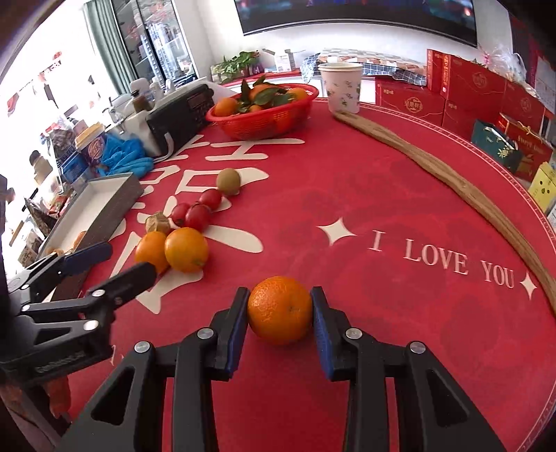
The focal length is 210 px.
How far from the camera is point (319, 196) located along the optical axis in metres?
0.185

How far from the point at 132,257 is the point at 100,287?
0.112 meters

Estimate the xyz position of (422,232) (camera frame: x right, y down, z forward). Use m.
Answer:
(0.111, -0.004, 0.142)

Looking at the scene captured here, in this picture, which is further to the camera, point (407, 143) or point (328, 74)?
point (328, 74)

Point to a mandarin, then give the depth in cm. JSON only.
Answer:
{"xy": [280, 309], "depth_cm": 9.5}

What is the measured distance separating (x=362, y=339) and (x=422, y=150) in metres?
0.228

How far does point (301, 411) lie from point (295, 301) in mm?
65

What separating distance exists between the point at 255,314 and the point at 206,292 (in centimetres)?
6.4

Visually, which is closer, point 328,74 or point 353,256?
point 353,256

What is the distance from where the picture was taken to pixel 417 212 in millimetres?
153

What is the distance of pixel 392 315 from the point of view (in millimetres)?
111

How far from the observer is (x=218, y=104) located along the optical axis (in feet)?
0.886

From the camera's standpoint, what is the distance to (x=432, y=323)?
3.96 inches

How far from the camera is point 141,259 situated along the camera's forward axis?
0.481 feet

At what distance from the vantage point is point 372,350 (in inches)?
2.52

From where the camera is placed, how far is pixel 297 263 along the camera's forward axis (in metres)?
0.148

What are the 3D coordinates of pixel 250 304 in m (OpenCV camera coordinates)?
(-0.015, 0.033, 0.102)

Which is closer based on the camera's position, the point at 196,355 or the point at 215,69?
the point at 196,355
